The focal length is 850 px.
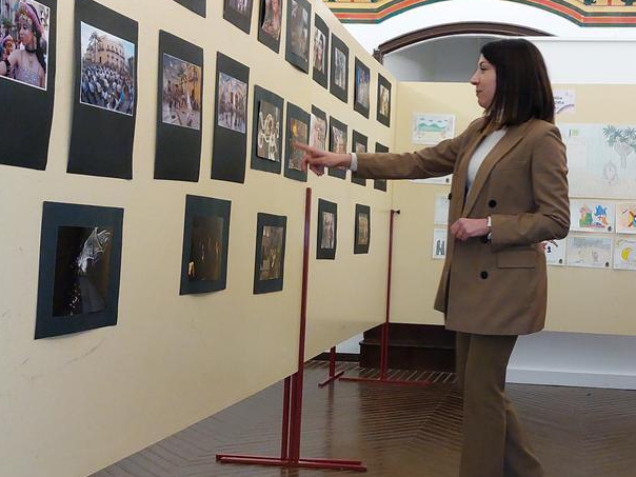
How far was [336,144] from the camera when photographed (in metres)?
4.56

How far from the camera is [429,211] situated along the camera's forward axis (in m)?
6.77

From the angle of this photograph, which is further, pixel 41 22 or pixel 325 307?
pixel 325 307

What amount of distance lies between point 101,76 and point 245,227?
116cm

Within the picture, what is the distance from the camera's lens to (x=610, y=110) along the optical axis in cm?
644

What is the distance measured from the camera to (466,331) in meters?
2.87

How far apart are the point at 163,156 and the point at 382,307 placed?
13.8ft

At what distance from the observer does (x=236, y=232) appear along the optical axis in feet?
10.4

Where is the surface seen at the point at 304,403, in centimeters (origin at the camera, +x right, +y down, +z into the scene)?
(-9, 115, 589)

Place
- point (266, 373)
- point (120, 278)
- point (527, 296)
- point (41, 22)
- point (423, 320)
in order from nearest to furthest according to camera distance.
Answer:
point (41, 22), point (120, 278), point (527, 296), point (266, 373), point (423, 320)

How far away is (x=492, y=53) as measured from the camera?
116 inches

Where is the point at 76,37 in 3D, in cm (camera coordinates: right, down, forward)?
(-55, -46, 208)

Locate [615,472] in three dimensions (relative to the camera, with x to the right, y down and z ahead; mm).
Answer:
(1543, 1219, 4203)

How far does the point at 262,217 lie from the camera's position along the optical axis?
3.44 m

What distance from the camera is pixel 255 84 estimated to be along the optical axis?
128 inches

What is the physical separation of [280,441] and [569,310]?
2.83 m

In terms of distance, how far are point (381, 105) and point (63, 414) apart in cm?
411

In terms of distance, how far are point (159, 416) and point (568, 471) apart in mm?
2470

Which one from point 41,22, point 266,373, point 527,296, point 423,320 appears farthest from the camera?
point 423,320

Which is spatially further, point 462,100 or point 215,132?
point 462,100

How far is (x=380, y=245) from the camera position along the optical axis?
6.33m

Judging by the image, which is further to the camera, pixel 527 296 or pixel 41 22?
pixel 527 296

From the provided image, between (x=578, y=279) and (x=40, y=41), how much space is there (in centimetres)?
529
